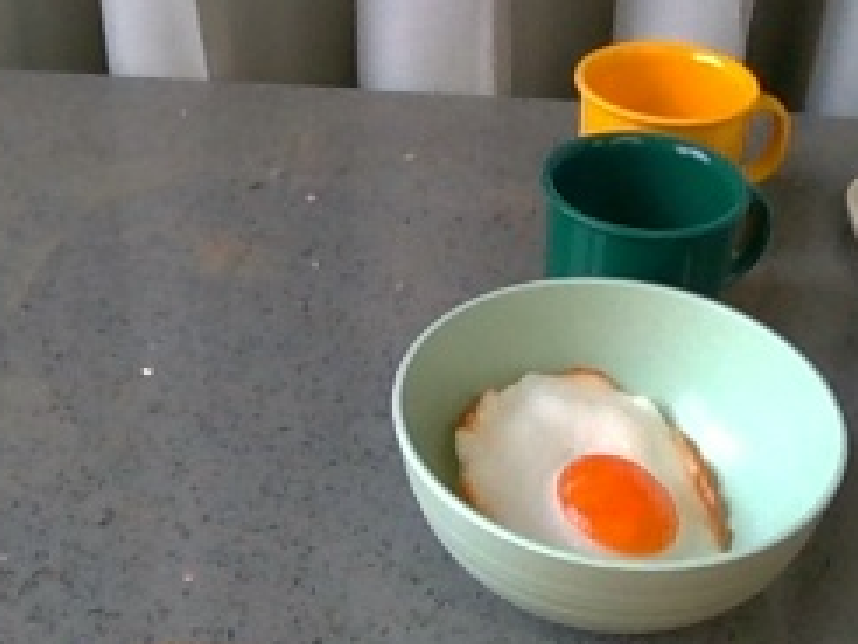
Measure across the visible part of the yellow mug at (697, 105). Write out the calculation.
True size ~ 9.7 cm
Endpoints: (575, 71), (791, 131)
Apparent size = sqrt((791 - 575)**2 + (131 - 71)**2) = 224 px
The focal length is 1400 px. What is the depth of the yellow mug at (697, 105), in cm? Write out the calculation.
Depth = focal length * true size / apparent size = 1400 * 9.7 / 224 = 60.6 cm
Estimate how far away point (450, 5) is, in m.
0.683
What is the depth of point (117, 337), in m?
0.530
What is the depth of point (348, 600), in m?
0.416
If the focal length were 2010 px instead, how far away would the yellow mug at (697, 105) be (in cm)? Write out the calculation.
Depth = focal length * true size / apparent size = 2010 * 9.7 / 224 = 87.0 cm
